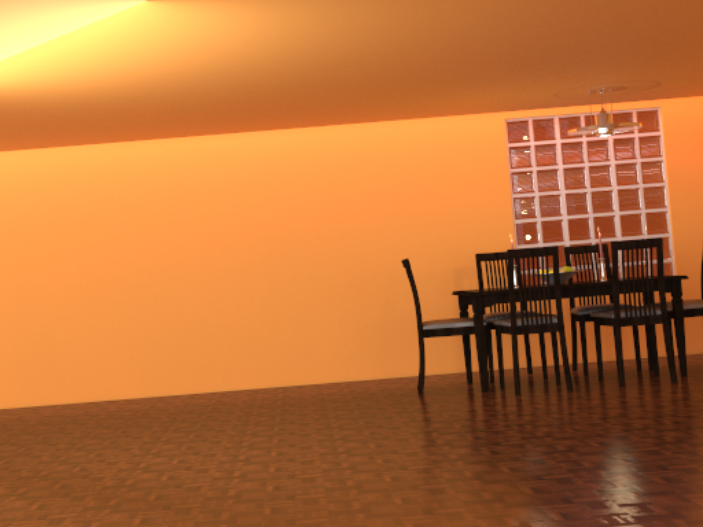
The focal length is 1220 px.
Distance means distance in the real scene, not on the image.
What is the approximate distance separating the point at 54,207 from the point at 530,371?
3392 millimetres

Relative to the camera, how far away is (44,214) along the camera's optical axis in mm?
8283

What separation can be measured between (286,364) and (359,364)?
499 mm

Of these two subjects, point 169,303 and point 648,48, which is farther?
point 169,303

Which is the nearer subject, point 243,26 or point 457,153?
point 243,26

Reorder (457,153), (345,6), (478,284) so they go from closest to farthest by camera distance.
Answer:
(345,6), (478,284), (457,153)

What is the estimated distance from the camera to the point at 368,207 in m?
8.40

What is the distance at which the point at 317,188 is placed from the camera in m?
8.38

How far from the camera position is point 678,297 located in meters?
7.06

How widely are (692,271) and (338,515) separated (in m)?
5.34

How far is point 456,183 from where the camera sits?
8.43m

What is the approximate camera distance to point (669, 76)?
23.0ft

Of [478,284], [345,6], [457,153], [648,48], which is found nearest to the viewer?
[345,6]

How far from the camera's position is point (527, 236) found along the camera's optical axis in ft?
27.8

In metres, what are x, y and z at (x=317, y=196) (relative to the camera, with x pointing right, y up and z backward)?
(-0.23, 0.46, -8.38)

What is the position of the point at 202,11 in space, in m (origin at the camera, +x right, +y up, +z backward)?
(-0.53, 0.90, -4.31)

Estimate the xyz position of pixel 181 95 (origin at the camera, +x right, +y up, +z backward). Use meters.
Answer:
(-0.87, 0.86, -6.17)

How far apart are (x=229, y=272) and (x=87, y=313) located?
1020mm

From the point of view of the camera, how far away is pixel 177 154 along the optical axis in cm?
833

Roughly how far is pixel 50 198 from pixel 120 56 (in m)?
3.48

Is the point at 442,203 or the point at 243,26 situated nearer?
the point at 243,26

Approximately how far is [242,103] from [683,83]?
2678 mm

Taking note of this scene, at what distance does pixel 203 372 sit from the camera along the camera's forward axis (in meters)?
8.33
